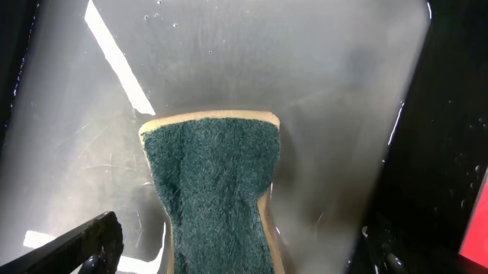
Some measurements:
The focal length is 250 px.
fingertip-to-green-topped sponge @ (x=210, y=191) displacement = 0.011 m to the left, then 0.015 m up, then 0.001 m forward
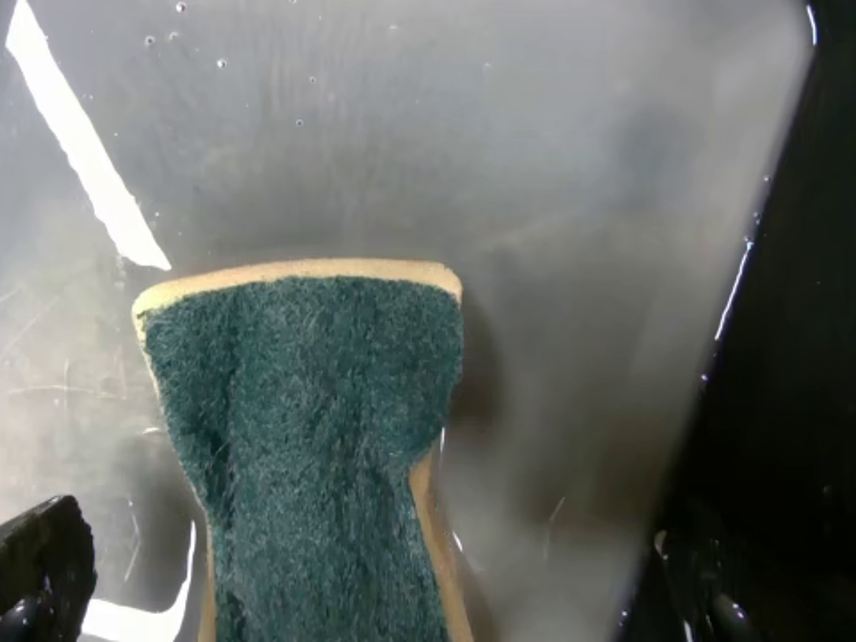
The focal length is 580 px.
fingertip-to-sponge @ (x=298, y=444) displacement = 0.011 m to the left, then 0.017 m up, then 0.000 m back
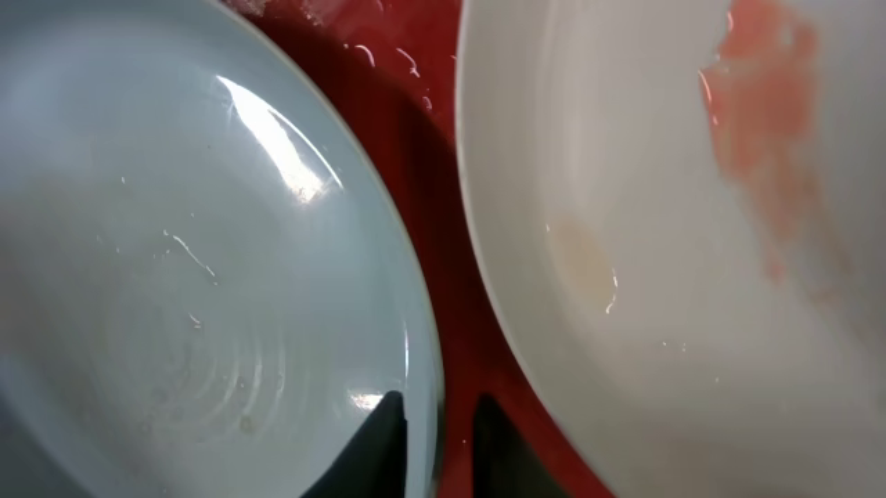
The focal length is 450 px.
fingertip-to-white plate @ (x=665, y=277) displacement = 0.046 m to the right, then 0.028 m up, then 0.008 m forward
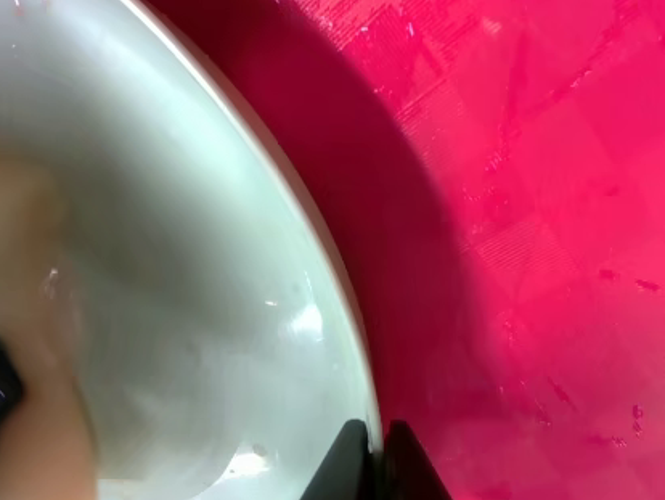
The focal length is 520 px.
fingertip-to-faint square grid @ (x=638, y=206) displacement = 0.038 m to the right, then 0.046 m up, then 0.000 m forward
